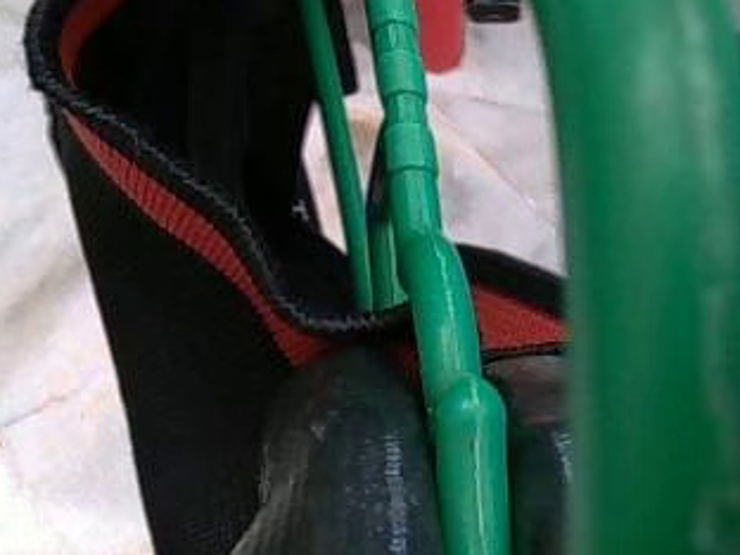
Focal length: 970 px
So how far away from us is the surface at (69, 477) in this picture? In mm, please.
904

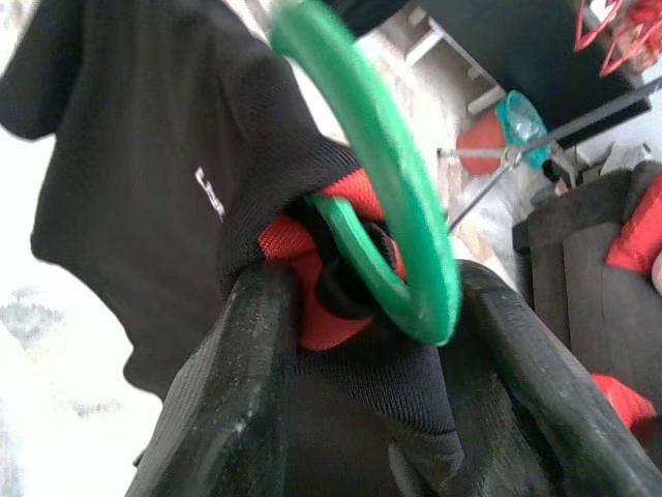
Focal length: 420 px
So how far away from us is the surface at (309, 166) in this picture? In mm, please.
80

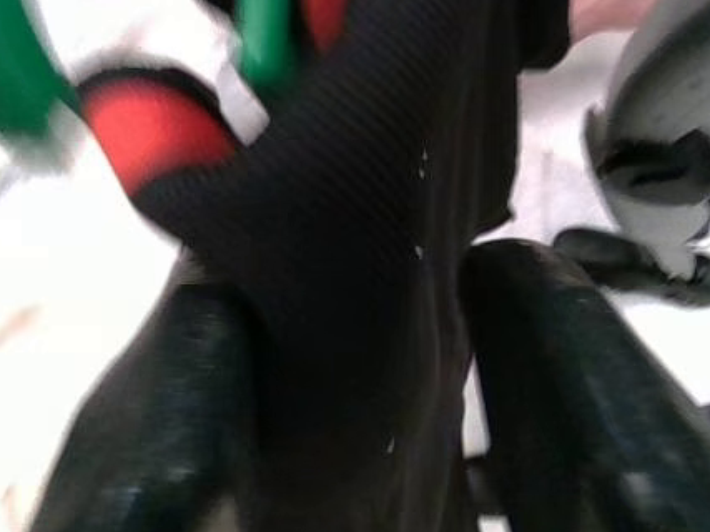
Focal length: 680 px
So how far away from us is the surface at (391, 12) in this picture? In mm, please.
63

